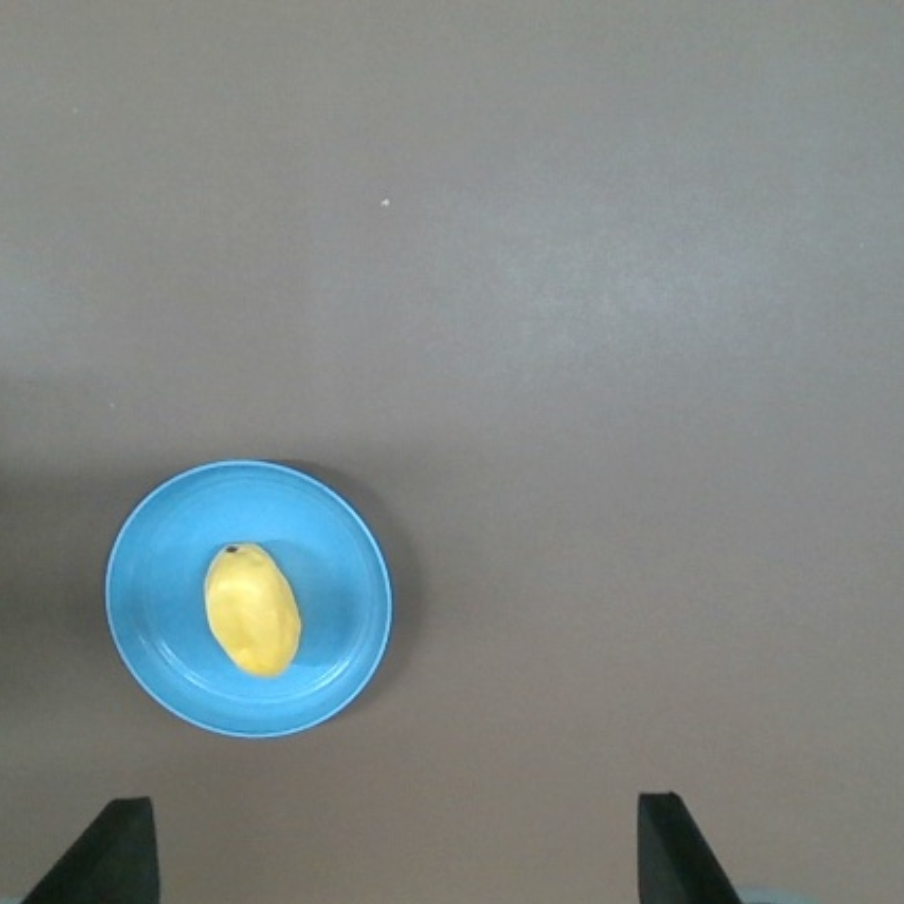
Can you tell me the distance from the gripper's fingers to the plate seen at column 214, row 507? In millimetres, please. 430mm.
